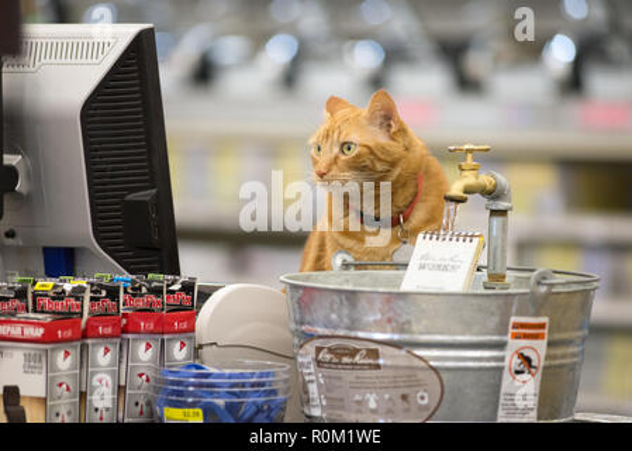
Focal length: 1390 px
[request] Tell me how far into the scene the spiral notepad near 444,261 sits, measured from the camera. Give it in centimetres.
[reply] roughly 194.4 cm
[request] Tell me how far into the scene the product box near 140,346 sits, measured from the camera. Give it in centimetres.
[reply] roughly 194.9 cm
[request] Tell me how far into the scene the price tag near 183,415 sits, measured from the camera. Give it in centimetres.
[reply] roughly 185.0 cm
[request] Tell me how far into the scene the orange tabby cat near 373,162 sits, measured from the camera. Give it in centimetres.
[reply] roughly 252.9 cm
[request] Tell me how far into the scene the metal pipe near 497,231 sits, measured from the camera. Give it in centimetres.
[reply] roughly 195.1 cm
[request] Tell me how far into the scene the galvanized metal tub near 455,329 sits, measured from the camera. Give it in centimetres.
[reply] roughly 179.5 cm
